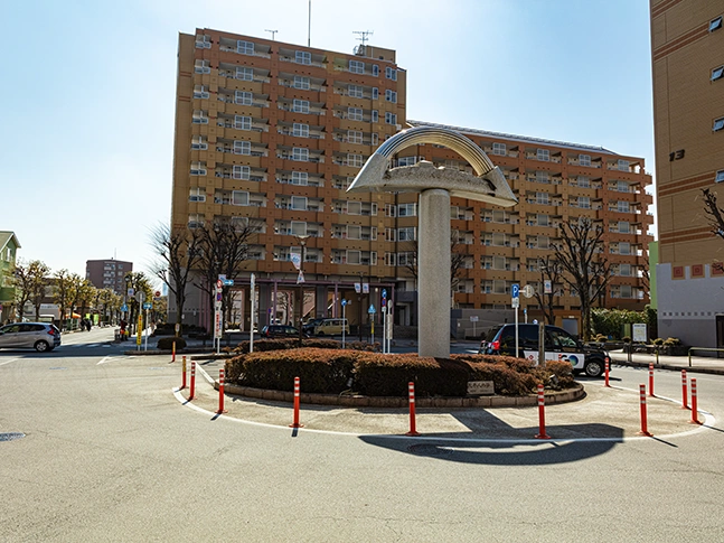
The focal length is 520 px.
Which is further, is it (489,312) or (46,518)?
(489,312)

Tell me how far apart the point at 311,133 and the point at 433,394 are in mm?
49693

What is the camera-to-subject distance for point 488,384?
12.1m

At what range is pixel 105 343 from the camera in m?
38.4

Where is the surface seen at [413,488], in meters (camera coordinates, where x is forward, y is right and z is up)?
(5.84, 0.57, -2.42)

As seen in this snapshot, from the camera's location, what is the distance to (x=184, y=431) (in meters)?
8.72

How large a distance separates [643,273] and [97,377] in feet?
222

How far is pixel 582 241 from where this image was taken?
4557 centimetres

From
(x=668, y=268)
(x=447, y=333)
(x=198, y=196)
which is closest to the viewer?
(x=447, y=333)

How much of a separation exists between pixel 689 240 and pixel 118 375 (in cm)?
3824

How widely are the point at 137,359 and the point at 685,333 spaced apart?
118ft

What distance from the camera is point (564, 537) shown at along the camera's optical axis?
4534 mm

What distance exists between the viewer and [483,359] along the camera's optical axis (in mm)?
14464

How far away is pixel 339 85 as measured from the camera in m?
59.1

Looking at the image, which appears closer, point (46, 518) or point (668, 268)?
point (46, 518)

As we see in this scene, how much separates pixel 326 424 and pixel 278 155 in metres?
49.4

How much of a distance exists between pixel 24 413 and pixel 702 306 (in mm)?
40380

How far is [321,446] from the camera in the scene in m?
7.87

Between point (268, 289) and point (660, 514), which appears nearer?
point (660, 514)

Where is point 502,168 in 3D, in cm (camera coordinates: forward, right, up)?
(6480, 1729, 1266)

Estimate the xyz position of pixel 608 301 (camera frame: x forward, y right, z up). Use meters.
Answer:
(64.89, 30.04, -3.68)

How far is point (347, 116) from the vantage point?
193 ft

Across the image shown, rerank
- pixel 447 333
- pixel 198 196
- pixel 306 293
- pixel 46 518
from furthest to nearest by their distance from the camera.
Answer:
pixel 306 293, pixel 198 196, pixel 447 333, pixel 46 518
